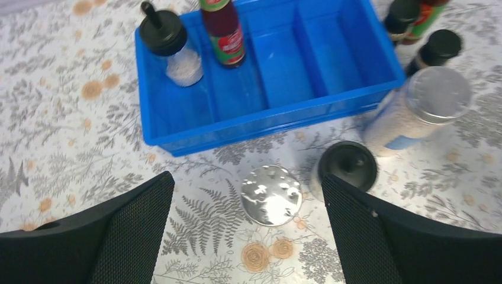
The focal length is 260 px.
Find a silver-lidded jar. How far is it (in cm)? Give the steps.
Position in the image: (272, 194)
Edges: (249, 174), (293, 218)
Apparent size = sqrt((293 - 249)**2 + (218 - 174)**2) = 62 px
Real size ~ 5.6 cm
Depth = focal length * real size / apparent size = 260 * 5.6 / 62 = 23.5 cm
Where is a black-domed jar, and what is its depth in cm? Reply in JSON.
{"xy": [171, 47], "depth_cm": 34.7}
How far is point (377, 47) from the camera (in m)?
0.347
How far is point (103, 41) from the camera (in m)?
0.495
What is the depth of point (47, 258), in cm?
5.6
